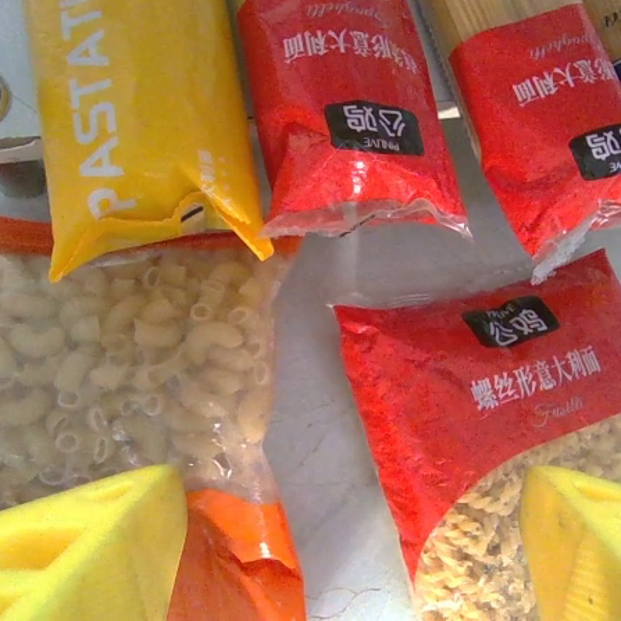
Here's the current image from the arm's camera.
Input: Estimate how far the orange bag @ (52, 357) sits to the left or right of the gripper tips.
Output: 11.2 cm to the left
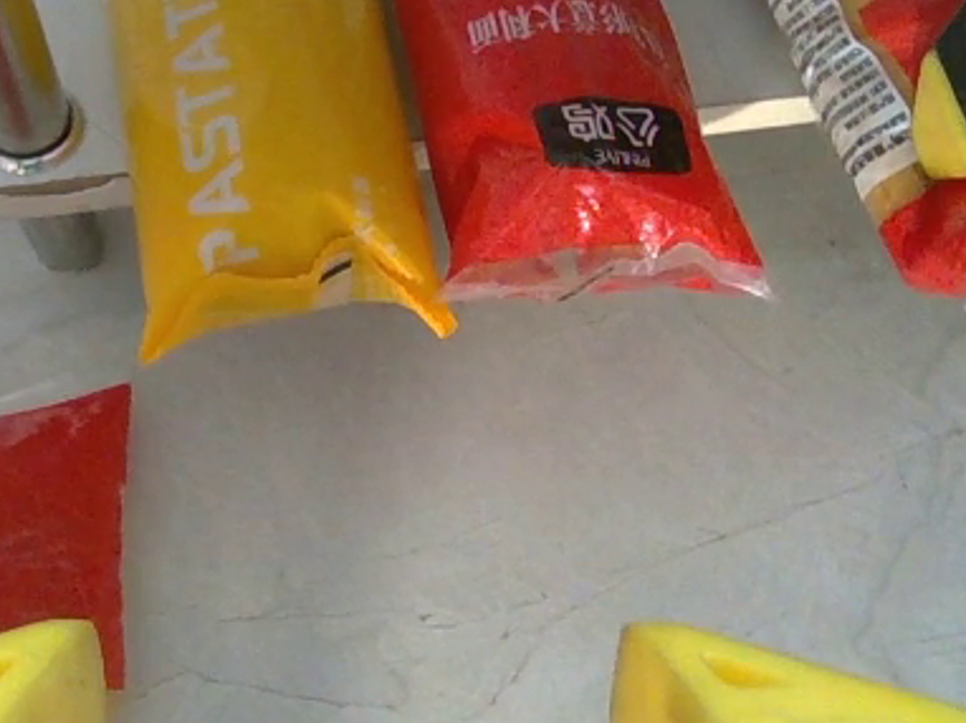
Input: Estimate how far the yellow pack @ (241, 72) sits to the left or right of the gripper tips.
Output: 2.8 cm to the left
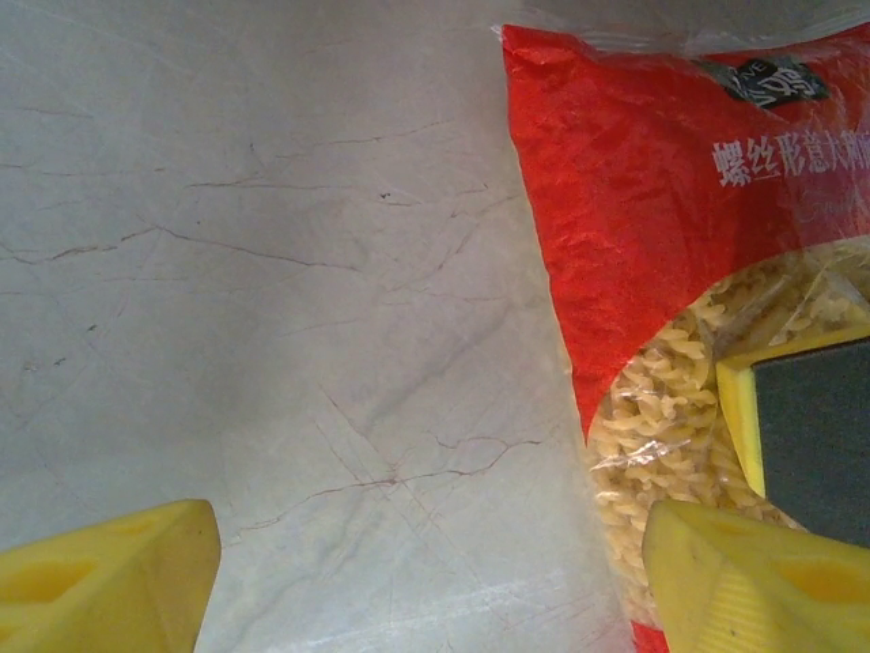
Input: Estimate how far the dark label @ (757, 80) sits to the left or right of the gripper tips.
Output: 10.8 cm to the right
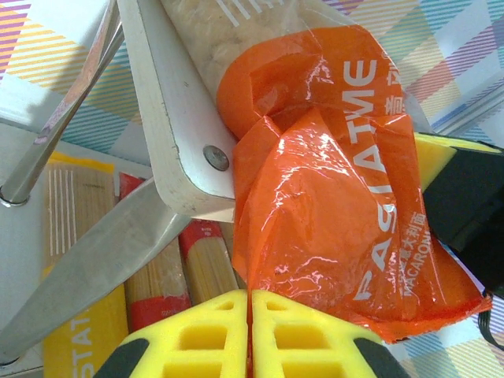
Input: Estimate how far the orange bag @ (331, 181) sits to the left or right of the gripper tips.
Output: 3.2 cm to the right
